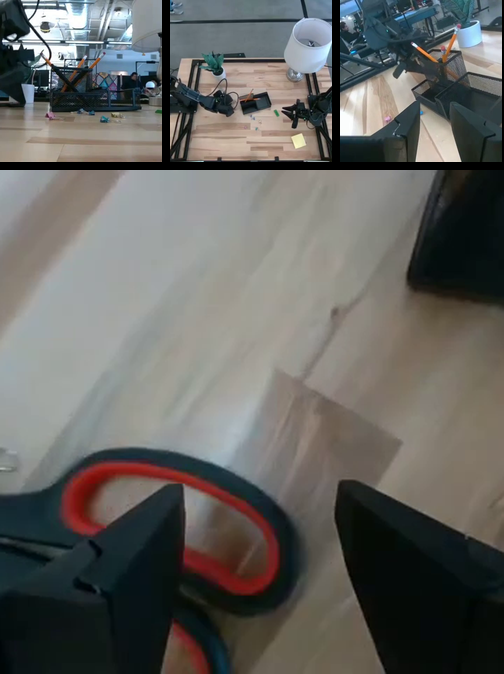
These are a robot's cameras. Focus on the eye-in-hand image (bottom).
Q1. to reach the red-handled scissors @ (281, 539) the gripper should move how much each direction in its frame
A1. right 5 mm, down 13 mm, forward 5 mm

